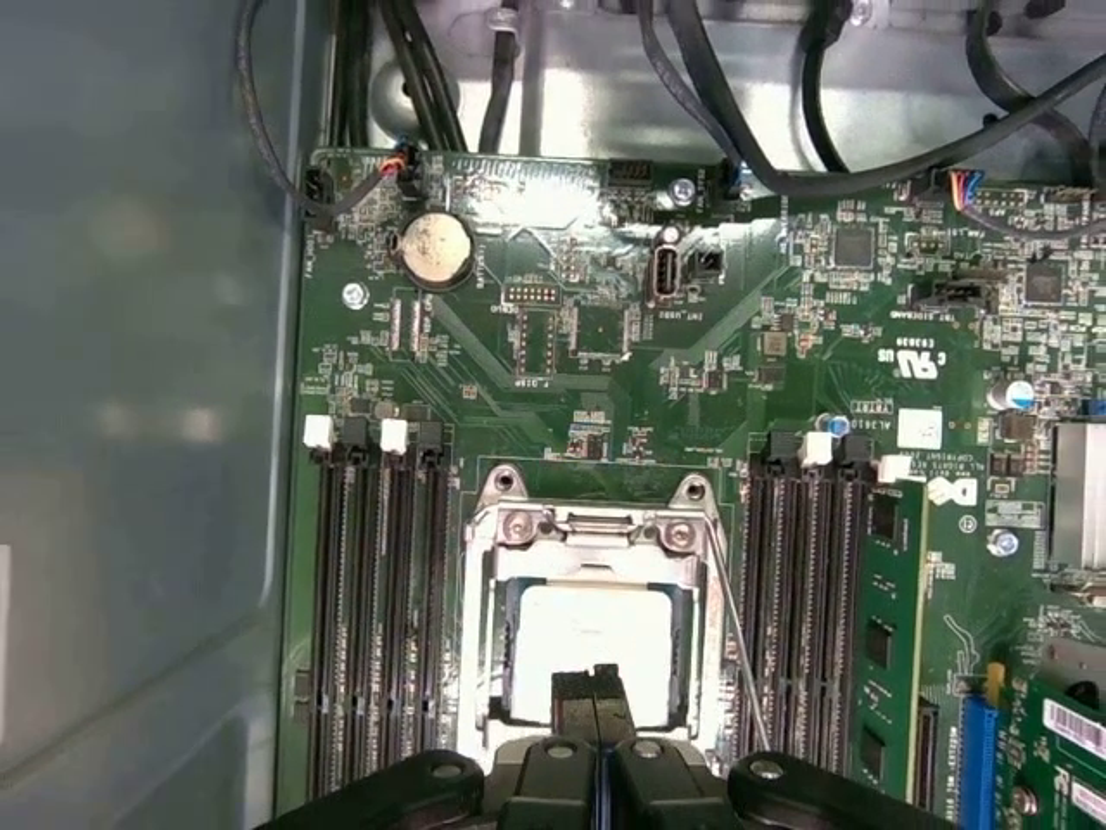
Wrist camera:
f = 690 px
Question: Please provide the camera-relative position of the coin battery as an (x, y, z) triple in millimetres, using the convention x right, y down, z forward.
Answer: (-32, -50, 195)

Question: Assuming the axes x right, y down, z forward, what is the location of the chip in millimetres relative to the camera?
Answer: (14, 57, 192)

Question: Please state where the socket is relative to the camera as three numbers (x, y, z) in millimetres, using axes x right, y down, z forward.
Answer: (-16, 22, 199)

